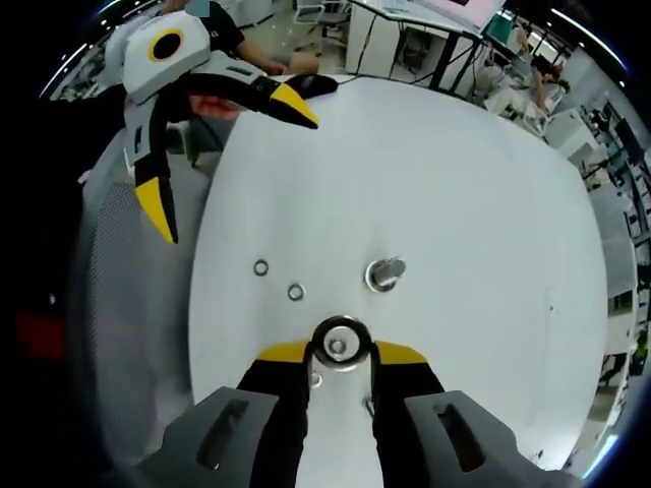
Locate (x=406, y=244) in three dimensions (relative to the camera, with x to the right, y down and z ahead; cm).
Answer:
(8.9, -0.5, 25.1)

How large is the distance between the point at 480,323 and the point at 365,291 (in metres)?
0.170

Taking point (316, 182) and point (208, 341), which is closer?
point (208, 341)

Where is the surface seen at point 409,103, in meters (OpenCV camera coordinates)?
(0.149, -0.283, 0.331)

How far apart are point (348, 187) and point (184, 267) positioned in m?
0.240

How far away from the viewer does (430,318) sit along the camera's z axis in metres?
0.228

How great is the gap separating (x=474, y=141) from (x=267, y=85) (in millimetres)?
383

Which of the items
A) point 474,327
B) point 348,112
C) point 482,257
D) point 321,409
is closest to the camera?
point 321,409

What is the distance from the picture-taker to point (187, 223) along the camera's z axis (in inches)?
9.48

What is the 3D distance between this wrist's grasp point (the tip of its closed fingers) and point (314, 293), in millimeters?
110

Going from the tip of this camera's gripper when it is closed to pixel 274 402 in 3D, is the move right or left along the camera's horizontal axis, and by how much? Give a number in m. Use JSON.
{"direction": "left", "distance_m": 0.022}

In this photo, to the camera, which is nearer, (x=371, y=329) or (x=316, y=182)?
(x=371, y=329)

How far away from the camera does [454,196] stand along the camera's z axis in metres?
0.275

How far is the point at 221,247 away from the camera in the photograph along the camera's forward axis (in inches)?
9.50

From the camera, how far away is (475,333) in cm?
22.3

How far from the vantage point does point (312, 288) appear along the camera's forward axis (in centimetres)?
23.3

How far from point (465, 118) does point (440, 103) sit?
62 millimetres

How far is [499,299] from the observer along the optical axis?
236 mm

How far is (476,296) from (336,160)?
0.267 meters

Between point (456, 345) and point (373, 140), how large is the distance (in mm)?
308

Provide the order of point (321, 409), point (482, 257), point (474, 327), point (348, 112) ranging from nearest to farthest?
point (321, 409), point (474, 327), point (482, 257), point (348, 112)

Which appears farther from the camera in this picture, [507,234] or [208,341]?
[507,234]

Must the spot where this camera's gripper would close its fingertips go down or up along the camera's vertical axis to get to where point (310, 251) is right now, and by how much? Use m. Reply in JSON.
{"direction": "up", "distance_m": 0.059}

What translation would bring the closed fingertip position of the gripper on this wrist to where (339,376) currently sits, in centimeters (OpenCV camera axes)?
(0.3, 7.8, 8.2)

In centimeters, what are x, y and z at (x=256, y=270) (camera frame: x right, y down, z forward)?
(-8.7, 2.5, 23.5)

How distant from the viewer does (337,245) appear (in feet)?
0.811

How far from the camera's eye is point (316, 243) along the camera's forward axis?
247mm
